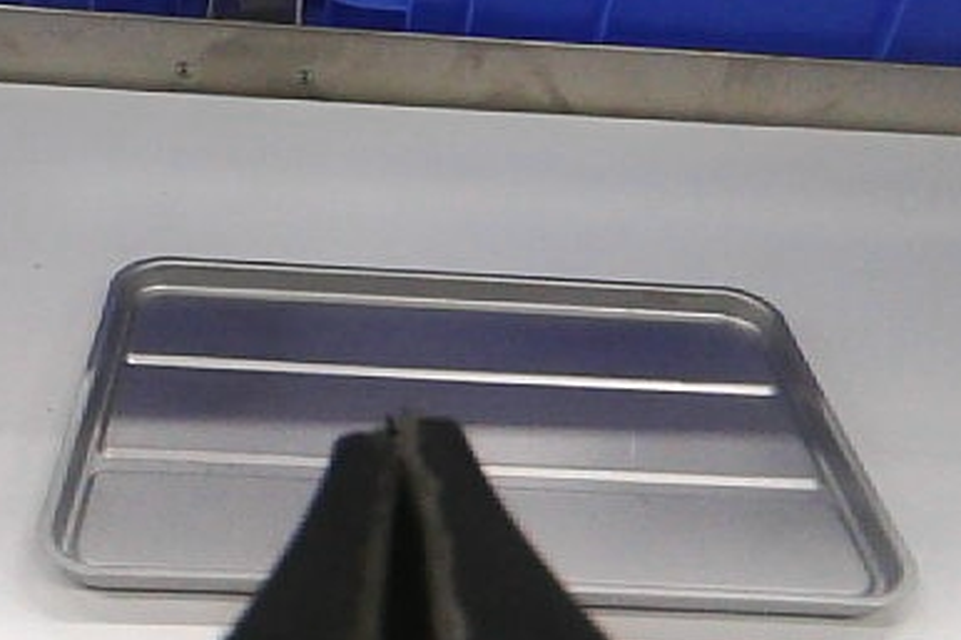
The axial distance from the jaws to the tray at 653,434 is 23.9 centimeters.
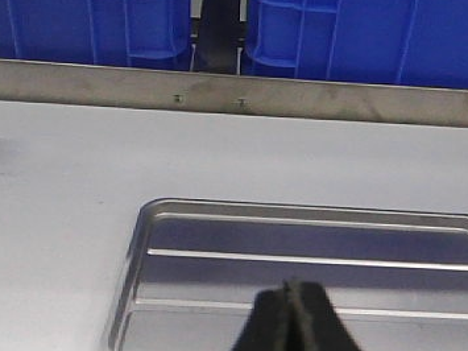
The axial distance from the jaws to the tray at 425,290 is 24.0 centimeters.
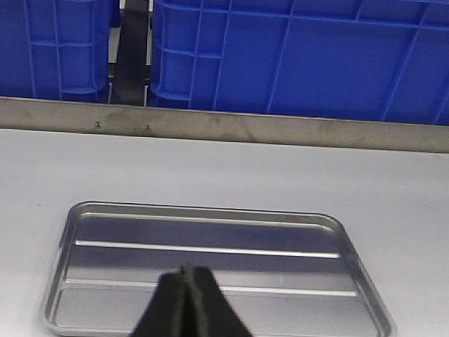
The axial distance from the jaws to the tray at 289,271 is 24.2 centimeters.
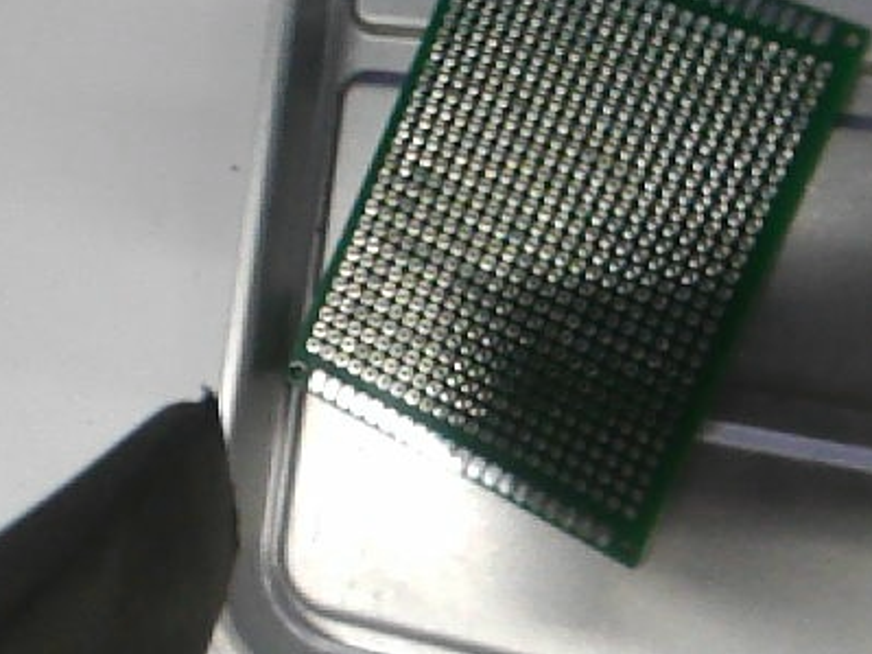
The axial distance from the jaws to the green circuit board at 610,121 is 5.2 centimeters.
